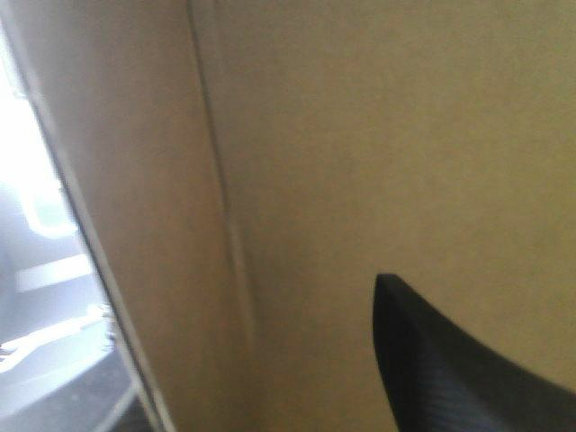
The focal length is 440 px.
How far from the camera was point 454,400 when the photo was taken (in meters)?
0.068

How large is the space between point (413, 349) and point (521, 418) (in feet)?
0.101

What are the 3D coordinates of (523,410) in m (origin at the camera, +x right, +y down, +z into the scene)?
(0.032, 0.029, 0.061)

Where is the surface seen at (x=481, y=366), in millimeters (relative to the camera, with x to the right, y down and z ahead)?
(33, 29, 74)

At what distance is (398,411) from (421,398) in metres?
0.019

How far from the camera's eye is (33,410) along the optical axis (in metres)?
0.065

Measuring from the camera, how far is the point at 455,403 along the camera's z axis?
0.068 m

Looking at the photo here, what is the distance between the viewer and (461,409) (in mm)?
66

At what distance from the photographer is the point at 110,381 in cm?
7.3

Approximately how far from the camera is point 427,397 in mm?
81

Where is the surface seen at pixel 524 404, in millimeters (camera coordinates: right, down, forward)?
(33, 29, 62)

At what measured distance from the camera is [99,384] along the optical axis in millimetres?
71

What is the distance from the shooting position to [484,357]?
0.254ft

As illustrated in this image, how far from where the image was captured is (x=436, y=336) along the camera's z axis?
0.085 metres

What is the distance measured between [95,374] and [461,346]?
0.209ft
